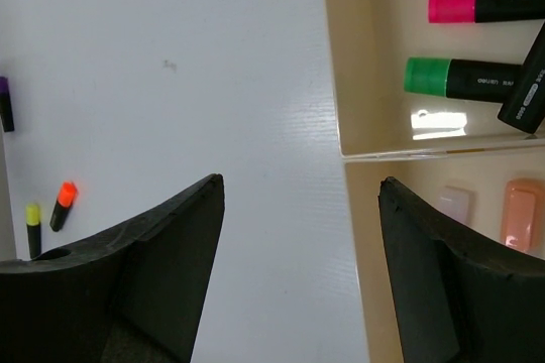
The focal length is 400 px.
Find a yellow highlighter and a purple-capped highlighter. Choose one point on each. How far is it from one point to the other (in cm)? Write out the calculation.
Yellow highlighter: at (34, 231), depth: about 70.7 cm
Purple-capped highlighter: at (2, 91), depth: about 73.9 cm
Offset across the image: about 27.0 cm
Depth offset = 73.9 - 70.7 = 3.2 cm
Total distance = sqrt(offset across the image^2 + depth offset^2) = sqrt(27.0^2 + 3.2^2) = 27.2 cm
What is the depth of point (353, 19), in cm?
28.9
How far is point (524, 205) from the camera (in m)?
0.26
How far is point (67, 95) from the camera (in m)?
0.62
